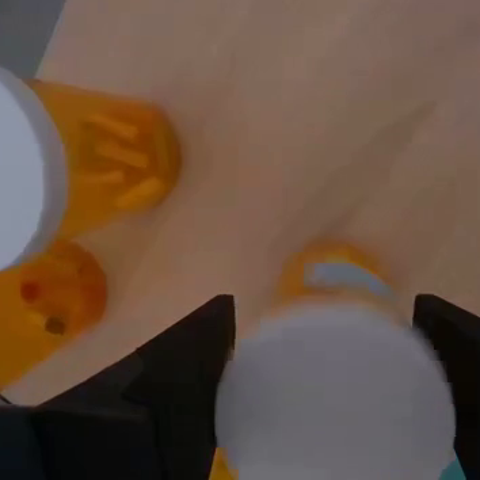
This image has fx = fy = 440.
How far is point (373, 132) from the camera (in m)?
0.130
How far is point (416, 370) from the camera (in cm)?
8.6
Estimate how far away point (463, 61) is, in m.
0.120
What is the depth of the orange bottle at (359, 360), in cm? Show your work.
Actual span ≈ 4.1 cm
Opposite edges: (231, 360), (438, 360)
Span in the image = 438 - 231 = 207 px
Distance = focal length · actual span / span in the image = 440 · 4.1 / 207 = 8.7 cm
